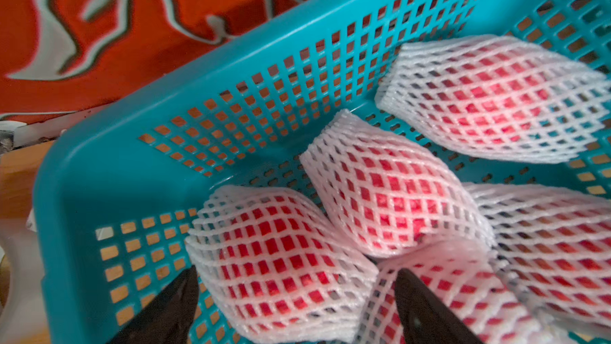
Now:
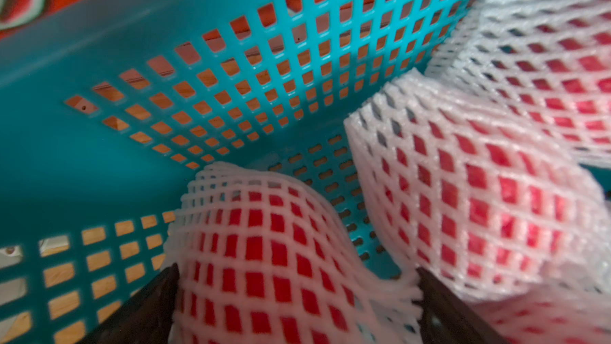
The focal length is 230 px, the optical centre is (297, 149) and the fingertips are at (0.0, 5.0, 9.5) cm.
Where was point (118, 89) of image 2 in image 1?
[168, 127]
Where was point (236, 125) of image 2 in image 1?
[240, 143]
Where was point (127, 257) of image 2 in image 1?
[169, 237]
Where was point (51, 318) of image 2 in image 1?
[132, 270]
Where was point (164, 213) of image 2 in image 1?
[189, 209]
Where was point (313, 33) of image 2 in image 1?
[287, 83]
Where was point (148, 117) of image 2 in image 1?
[183, 143]
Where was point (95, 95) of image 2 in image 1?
[155, 132]
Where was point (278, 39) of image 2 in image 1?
[265, 89]
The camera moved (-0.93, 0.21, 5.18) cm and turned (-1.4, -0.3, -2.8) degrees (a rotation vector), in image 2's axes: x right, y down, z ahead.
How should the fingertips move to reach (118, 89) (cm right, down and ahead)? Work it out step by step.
In image 1: (168, 127)
Lens distortion: small
Corrected for the turn = (168, 127) rotated by (1.4, 0.3, 2.8) degrees = (171, 115)
Disparity in x = 171 - 118 = 53 px
Pixels from centre = 171 - 297 = -126 px
Depth = (focal length * move right - pixels from centre * move ahead) / disparity = (230 * (-0.93) - (-126) * 5.18) / 53 = (-213.9 - (-652.68)) / 53 = 438.78 / 53 = 8.3 cm
Right of the camera ~ -6.5 cm
Down from the camera ~ -2.0 cm
Offset = (right, down, depth) - fingertips = (-6.5, -2.0, 8.3) - (0.0, 5.0, 9.5) = (-6.5, -7.0, -1.2) cm
If I closed now, would that point be between the fingertips? no
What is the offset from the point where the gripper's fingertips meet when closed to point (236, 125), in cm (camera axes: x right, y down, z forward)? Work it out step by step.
In image 1: (240, 143)
Lens distortion: small, but non-square pixels can throw off triangulation
Depth ~ 13.0 cm
Right of the camera ~ -3.5 cm
Down from the camera ~ -1.2 cm
Offset = (right, down, depth) - fingertips = (-3.5, -1.2, 13.0) - (0.0, 5.0, 9.5) = (-3.5, -6.2, 3.5) cm
If I closed now, would that point be between the fingertips? no
